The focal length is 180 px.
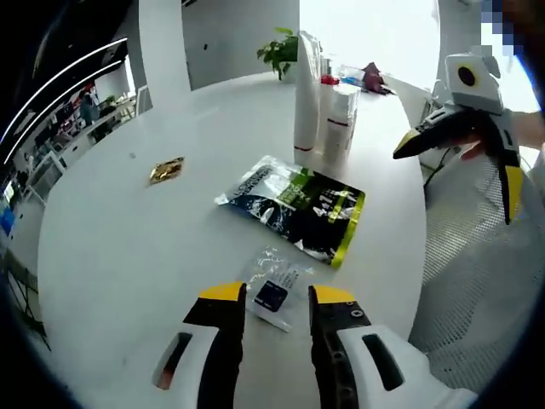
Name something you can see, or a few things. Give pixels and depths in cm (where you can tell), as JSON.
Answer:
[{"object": "round white table", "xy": [111, 255]}, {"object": "small gold wrapper", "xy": [167, 171], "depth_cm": 26.9}, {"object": "small clear sachet", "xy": [274, 290]}, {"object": "flat dark pouch", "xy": [298, 207], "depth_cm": 20.3}]

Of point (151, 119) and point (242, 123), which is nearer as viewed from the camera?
point (242, 123)

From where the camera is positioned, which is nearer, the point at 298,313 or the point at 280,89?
the point at 298,313

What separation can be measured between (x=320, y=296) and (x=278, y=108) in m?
0.49

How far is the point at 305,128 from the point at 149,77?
2.76m

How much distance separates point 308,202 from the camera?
0.681ft

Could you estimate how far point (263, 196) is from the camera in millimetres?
214

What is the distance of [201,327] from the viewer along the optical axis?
0.06 metres

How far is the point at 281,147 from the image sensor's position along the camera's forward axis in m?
0.30

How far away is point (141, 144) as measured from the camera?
373 millimetres

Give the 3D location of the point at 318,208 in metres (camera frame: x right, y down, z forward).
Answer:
(0.049, 0.005, 0.202)

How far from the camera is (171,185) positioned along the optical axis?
0.802 feet

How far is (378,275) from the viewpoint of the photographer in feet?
0.48

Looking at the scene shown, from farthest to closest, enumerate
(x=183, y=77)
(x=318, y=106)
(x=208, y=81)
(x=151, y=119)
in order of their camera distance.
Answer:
(x=208, y=81) > (x=183, y=77) > (x=151, y=119) > (x=318, y=106)

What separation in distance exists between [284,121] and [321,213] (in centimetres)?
27.5

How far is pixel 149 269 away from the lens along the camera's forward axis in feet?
0.50

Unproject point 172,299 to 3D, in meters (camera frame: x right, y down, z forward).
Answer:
(-0.099, 0.091, 0.133)

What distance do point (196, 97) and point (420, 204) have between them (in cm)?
91.5
